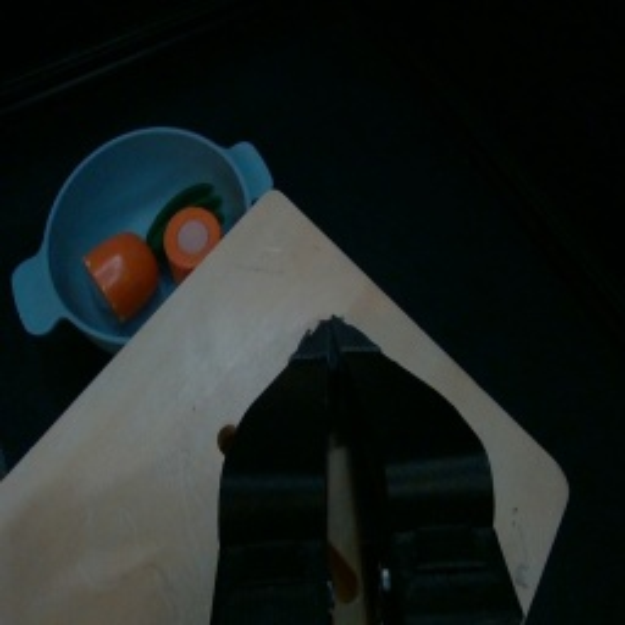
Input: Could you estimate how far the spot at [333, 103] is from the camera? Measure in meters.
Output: Maybe 0.40 m.
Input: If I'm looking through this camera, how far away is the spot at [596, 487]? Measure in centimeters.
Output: Maybe 29 cm.
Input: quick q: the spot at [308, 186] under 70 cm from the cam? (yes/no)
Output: yes
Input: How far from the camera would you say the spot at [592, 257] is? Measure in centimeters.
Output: Its depth is about 35 cm.
